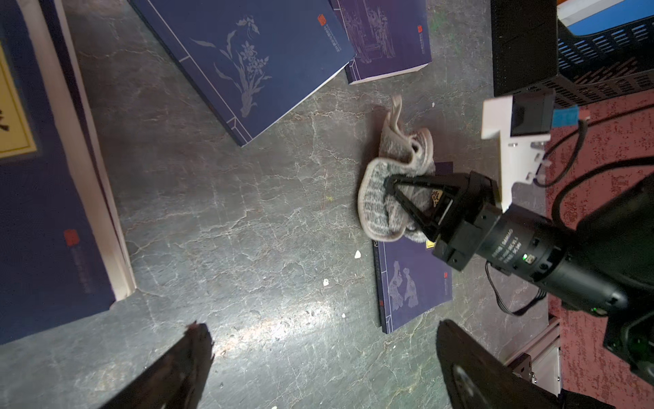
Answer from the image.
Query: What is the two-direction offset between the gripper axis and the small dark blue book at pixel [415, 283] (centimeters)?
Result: Move 11.9 cm right and 13.6 cm down.
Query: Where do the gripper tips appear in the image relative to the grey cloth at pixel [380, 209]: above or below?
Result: In the image, the gripper tips are below the grey cloth at pixel [380, 209].
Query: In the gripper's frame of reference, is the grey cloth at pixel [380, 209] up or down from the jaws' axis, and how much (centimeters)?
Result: Move the gripper 3.8 cm down.
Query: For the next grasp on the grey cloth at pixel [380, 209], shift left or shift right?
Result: Confirmed: right.
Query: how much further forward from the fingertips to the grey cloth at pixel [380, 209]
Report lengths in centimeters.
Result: 17.1 cm ahead.
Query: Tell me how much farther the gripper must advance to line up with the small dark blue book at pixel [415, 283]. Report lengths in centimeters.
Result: 16.2 cm forward.
